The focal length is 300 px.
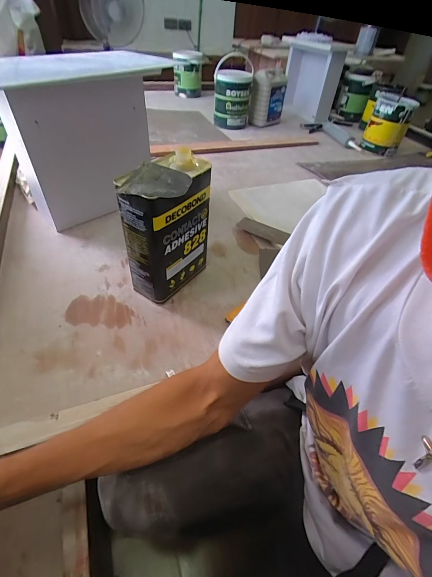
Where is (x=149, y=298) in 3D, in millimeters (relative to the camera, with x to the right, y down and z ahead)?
(-133, 19, 601)

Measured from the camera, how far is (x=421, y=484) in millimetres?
195

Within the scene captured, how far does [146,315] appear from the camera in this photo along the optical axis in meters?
0.588

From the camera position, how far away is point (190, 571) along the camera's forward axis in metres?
0.616

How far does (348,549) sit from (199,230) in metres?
0.521

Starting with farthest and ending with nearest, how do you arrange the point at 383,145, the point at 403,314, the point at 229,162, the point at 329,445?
the point at 383,145 > the point at 229,162 > the point at 329,445 > the point at 403,314

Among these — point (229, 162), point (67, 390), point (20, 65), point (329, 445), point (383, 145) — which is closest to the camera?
point (329, 445)

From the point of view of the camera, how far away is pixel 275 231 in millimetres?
796

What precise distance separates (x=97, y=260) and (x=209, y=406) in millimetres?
479

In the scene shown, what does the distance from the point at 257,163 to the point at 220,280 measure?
2.389ft

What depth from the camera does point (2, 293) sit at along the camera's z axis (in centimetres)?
60.5

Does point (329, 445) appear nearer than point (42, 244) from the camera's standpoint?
Yes

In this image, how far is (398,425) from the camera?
0.205 m

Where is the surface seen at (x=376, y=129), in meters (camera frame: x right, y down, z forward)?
(0.747, -0.741, 1.348)

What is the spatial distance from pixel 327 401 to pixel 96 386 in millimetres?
363

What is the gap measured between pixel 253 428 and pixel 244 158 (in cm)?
109.9

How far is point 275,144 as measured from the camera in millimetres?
1382

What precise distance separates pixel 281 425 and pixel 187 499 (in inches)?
6.30

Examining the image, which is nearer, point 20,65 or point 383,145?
point 20,65

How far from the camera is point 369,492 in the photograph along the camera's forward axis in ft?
0.809

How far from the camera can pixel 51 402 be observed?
0.464 m

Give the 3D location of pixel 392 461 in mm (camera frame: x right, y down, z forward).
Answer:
(125, 122, 210)

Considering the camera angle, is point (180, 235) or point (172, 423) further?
point (180, 235)
